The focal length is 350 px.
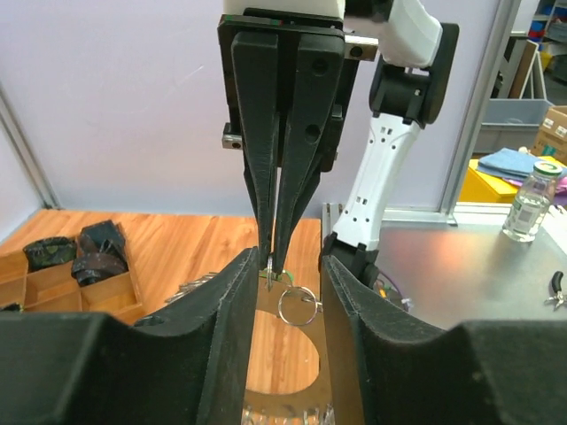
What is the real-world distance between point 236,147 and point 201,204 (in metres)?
0.67

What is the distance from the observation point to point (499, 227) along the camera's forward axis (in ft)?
2.57

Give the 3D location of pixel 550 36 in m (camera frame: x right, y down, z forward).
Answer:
(3.031, -2.075, 3.968)

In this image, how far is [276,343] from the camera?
1.808 feet

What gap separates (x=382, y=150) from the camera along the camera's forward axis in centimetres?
48.6

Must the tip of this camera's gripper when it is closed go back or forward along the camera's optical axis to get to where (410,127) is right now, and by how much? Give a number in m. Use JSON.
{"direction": "forward", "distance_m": 0.319}

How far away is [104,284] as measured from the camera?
1.976 feet

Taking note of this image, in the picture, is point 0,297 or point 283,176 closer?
point 283,176

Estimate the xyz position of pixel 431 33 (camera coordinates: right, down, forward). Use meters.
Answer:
(0.169, -0.218, 0.408)

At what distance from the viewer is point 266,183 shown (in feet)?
0.60

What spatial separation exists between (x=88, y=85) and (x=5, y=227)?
39.0 centimetres

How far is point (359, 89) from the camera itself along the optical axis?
0.70 m

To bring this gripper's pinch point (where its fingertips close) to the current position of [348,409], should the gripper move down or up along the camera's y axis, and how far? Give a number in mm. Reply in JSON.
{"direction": "down", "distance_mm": 26}

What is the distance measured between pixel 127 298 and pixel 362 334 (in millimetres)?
646

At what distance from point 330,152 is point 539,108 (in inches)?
93.25

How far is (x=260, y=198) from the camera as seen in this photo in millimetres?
186

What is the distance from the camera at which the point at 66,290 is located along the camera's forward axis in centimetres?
63.7

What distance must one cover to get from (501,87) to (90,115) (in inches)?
159.17

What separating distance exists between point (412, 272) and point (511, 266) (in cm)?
20.3

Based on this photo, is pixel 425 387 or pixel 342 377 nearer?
pixel 425 387

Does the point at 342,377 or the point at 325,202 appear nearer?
the point at 342,377

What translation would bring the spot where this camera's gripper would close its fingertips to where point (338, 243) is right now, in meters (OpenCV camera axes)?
(0.075, 0.023, 0.370)

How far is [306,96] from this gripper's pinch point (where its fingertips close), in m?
0.08

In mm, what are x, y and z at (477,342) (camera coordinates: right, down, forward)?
(18, 12, 33)

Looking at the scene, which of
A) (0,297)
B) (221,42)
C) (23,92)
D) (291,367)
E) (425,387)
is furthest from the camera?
(23,92)

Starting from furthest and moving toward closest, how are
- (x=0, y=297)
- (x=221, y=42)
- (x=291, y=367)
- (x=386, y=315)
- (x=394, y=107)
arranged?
(x=0, y=297) → (x=291, y=367) → (x=394, y=107) → (x=221, y=42) → (x=386, y=315)

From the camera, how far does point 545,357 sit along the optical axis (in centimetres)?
3.2
